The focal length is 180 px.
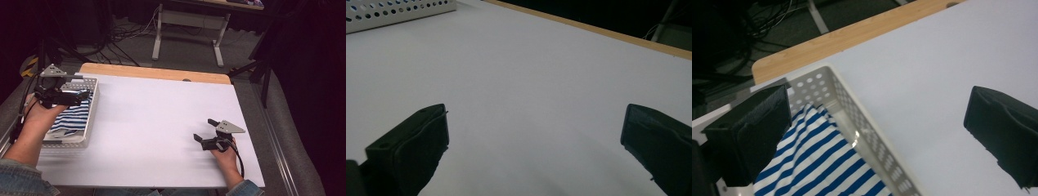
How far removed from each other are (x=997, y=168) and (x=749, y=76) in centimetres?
144.5

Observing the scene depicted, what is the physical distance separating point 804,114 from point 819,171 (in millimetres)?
92

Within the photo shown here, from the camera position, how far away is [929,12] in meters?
0.49

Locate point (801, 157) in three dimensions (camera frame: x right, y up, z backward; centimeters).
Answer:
(-8.6, -8.0, -23.9)

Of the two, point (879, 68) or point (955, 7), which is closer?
point (879, 68)

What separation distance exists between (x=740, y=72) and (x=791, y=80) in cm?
131.7

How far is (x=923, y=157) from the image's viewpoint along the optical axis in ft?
0.86

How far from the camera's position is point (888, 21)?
0.47 meters

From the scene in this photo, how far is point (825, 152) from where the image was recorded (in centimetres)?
23.7

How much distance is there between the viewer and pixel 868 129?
0.23m

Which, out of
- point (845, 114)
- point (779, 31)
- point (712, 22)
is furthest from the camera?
point (779, 31)

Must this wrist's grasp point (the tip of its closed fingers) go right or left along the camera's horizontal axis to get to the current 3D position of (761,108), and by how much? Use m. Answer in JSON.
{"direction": "left", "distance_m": 0.044}

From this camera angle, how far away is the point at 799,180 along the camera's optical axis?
0.740 ft

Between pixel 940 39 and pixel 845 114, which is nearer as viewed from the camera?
pixel 845 114

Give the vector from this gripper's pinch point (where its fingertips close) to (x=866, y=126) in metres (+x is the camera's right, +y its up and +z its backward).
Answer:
(-0.002, -0.042, -0.122)

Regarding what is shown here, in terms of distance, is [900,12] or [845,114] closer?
[845,114]

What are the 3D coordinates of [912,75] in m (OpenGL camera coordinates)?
(0.093, 0.044, -0.346)

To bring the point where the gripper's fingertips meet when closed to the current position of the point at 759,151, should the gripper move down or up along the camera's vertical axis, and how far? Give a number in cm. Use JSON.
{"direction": "down", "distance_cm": 2.4}

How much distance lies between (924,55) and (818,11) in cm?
154.1

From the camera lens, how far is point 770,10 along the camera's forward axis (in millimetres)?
1691

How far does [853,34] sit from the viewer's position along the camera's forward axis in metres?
0.45

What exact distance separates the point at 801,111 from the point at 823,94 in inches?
1.74

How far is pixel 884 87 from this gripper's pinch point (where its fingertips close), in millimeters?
229

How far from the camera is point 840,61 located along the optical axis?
37.5 cm

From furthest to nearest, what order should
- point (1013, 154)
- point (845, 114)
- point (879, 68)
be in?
point (879, 68) > point (845, 114) > point (1013, 154)

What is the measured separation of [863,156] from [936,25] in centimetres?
35.3

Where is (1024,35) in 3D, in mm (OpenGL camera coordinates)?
(353, 139, -390)
